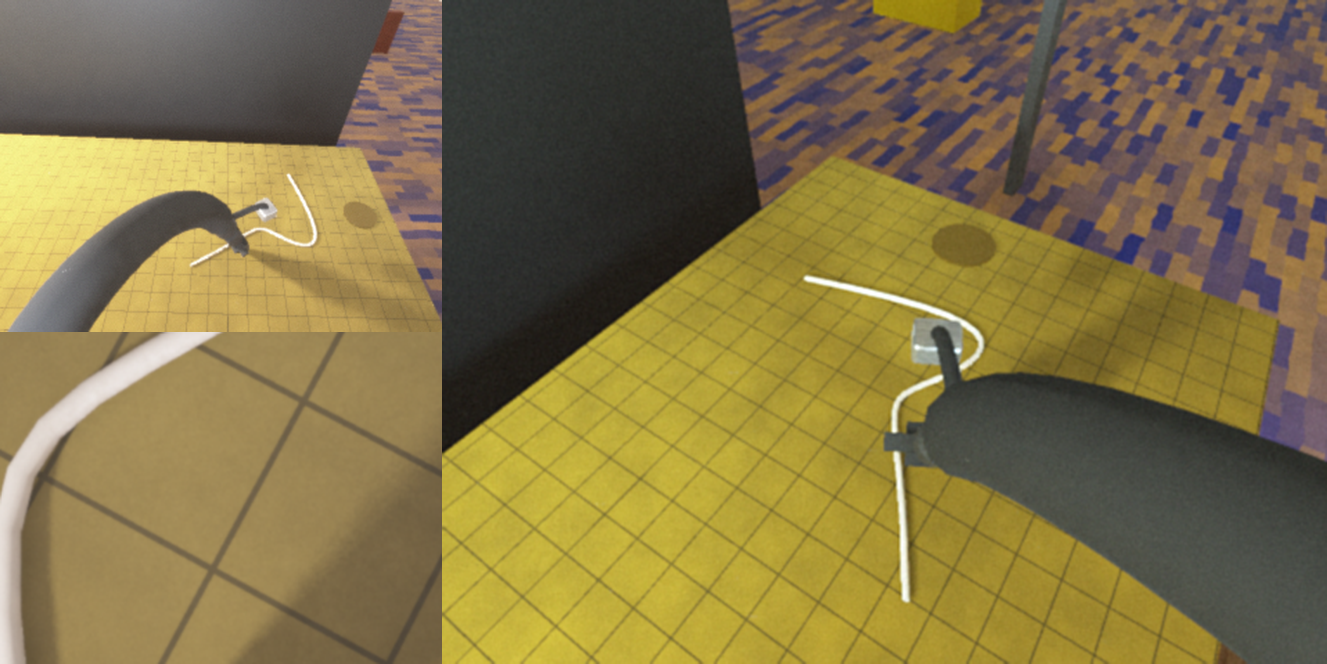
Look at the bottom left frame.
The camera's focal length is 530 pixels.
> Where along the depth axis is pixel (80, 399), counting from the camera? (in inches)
Roughly 4.1 inches from the viewpoint.
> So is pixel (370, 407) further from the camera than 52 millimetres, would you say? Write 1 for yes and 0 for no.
1
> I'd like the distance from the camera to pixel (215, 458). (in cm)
It's roughly 11.3 centimetres from the lens.
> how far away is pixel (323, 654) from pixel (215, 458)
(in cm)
About 4.6 centimetres apart.
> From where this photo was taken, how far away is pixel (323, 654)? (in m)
The depth is 0.110 metres.
